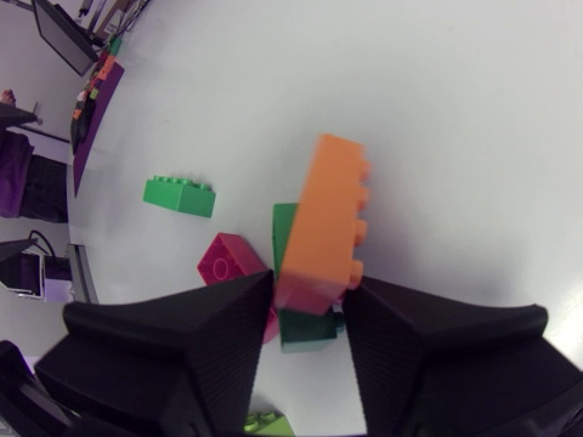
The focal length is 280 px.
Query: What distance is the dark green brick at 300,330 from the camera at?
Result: 4.3 inches
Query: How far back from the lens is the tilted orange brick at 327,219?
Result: 3.5 inches
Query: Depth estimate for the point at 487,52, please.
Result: 4.0 inches
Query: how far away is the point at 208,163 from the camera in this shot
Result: 8.4 inches
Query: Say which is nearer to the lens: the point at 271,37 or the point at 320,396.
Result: the point at 320,396
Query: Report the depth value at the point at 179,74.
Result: 11.2 inches
